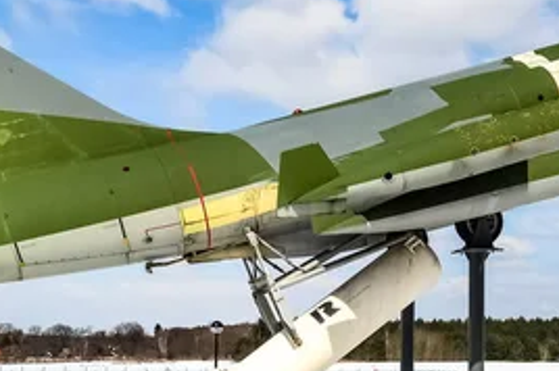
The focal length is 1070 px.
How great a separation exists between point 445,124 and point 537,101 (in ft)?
5.41

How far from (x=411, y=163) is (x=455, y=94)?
7.29ft

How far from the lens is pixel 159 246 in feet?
55.0

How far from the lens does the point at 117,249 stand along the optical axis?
1647 cm

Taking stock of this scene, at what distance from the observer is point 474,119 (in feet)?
56.2

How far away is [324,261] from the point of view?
55.8ft

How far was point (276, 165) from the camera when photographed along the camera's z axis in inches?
668

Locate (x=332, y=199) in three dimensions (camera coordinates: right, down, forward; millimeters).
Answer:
(792, 201, 15916)

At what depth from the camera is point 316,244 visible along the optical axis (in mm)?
18435

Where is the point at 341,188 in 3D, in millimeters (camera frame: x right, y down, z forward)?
(909, 45, 15803)

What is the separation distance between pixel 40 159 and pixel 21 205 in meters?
0.92

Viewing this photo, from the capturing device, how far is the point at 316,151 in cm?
1586

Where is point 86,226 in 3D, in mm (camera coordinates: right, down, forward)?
(-2819, 605, 16193)

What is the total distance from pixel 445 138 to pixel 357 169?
1.47 meters

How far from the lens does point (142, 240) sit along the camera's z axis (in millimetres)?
16572

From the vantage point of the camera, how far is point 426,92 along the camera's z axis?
58.5ft

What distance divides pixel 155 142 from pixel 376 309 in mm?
4360

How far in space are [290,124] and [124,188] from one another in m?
3.01
